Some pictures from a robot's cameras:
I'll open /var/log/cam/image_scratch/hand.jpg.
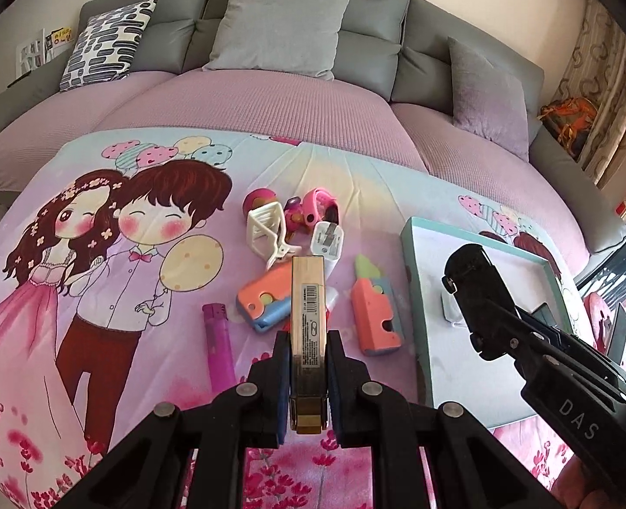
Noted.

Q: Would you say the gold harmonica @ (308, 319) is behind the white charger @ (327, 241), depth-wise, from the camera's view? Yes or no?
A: no
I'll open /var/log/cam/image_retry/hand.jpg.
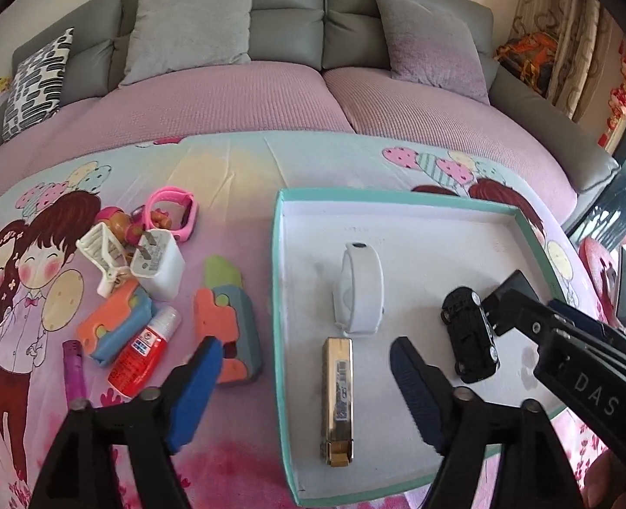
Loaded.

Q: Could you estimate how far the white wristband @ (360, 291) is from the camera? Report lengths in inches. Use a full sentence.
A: From the lens, the white wristband @ (360, 291) is about 6.1 in away.
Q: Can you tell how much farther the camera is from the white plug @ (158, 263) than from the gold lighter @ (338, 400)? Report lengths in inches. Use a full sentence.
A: The additional distance from the camera to the white plug @ (158, 263), beyond the gold lighter @ (338, 400), is 1.1 in.
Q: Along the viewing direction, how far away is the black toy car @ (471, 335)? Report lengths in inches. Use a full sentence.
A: Seen from the camera, the black toy car @ (471, 335) lies at a depth of 6.4 in.
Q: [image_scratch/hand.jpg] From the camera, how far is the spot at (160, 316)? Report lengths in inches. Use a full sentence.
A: Seen from the camera, the spot at (160, 316) lies at a depth of 7.7 in.
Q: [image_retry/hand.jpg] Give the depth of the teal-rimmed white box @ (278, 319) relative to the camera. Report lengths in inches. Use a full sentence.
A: The teal-rimmed white box @ (278, 319) appears at a camera distance of 6.2 in.
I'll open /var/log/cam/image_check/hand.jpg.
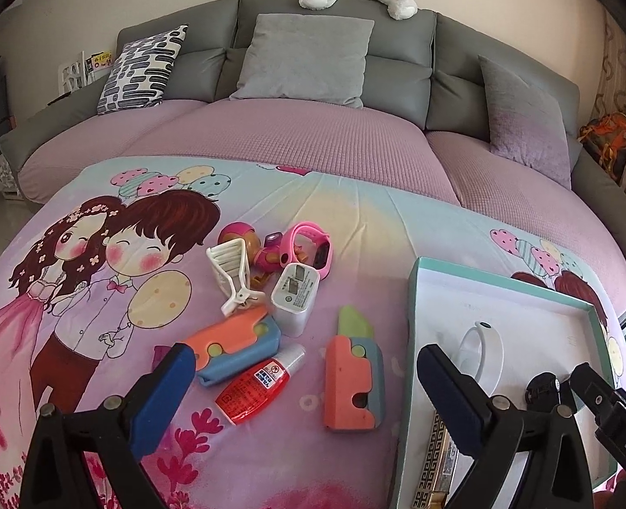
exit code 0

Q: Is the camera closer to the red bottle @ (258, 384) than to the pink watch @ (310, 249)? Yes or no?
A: yes
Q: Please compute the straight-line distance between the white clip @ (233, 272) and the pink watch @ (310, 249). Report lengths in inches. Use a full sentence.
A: The distance of the white clip @ (233, 272) from the pink watch @ (310, 249) is about 3.6 in.
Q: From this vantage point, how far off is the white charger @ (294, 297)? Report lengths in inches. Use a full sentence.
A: The scene depth at the white charger @ (294, 297) is 7.2 in.
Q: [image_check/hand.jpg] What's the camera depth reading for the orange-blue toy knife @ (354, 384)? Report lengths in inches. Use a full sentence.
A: Relative to the camera, the orange-blue toy knife @ (354, 384) sits at a depth of 6.3 in.
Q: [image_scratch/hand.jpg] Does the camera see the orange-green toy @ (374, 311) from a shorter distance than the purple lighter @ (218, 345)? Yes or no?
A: no
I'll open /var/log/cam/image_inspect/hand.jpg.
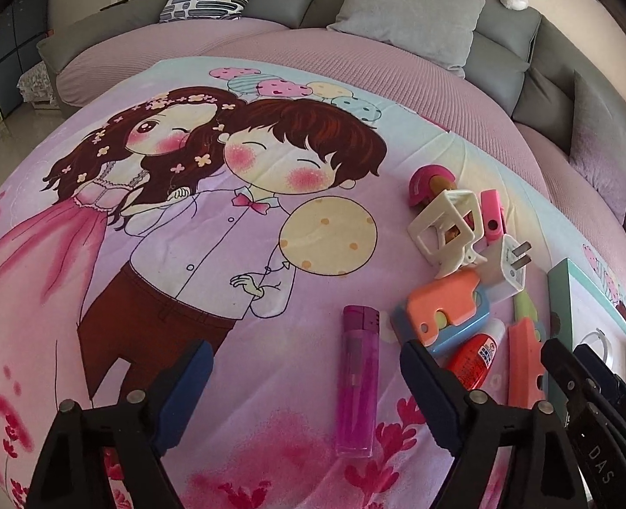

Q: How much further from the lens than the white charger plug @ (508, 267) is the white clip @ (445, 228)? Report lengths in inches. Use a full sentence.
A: The difference in camera distance, the white clip @ (445, 228) minus the white charger plug @ (508, 267), is 1.4 in.
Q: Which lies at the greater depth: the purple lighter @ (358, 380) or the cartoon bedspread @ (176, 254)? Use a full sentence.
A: Given the purple lighter @ (358, 380) and the cartoon bedspread @ (176, 254), the farther one from the lens is the cartoon bedspread.
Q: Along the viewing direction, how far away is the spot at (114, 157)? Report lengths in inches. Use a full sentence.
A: The spot at (114, 157) sits 6.9 in from the camera.
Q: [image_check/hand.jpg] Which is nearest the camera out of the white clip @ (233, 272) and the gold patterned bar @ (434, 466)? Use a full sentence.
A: Of the two, the white clip @ (233, 272) and the gold patterned bar @ (434, 466), the one nearest the camera is the gold patterned bar.
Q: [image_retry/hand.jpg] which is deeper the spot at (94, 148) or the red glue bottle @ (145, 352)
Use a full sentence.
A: Measured from the camera, the farther of the spot at (94, 148) and the red glue bottle @ (145, 352) is the spot at (94, 148).
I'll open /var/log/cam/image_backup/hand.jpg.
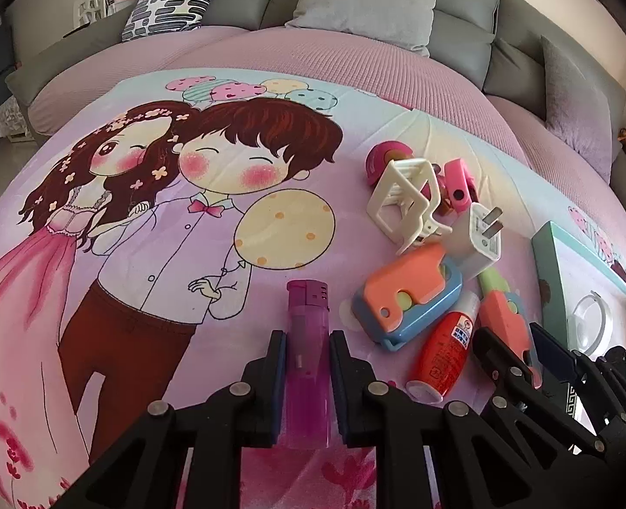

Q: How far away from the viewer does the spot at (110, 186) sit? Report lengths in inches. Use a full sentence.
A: From the viewpoint of this photo, the spot at (110, 186) is 6.6 in away.
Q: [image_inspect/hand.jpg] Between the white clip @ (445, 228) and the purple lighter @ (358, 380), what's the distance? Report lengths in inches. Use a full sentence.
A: A string stretched from the white clip @ (445, 228) to the purple lighter @ (358, 380) would measure 4.8 in.
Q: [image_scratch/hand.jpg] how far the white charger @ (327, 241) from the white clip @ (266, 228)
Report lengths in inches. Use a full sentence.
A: Measured point to point, the white charger @ (327, 241) and the white clip @ (266, 228) are 2.2 in apart.
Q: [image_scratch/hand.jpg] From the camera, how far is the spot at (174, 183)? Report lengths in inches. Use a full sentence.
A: From the lens, the spot at (174, 183) is about 11.3 in away.
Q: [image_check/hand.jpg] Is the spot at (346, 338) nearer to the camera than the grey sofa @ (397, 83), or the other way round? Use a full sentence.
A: Between the grey sofa @ (397, 83) and the spot at (346, 338), the one closer to the camera is the spot at (346, 338).
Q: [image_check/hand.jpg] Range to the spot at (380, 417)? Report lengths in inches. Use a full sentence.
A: The image puts the spot at (380, 417) at a depth of 5.7 in.
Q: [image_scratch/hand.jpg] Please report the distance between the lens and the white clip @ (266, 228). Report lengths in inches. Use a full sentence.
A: Relative to the camera, the white clip @ (266, 228) sits at a depth of 8.5 in.
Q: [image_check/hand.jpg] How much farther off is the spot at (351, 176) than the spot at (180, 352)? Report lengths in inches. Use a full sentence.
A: The spot at (351, 176) is more remote from the camera than the spot at (180, 352) by 13.3 in.
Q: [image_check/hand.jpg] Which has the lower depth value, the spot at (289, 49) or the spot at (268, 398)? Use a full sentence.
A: From the camera's viewpoint, the closer of the spot at (289, 49) and the spot at (268, 398) is the spot at (268, 398).
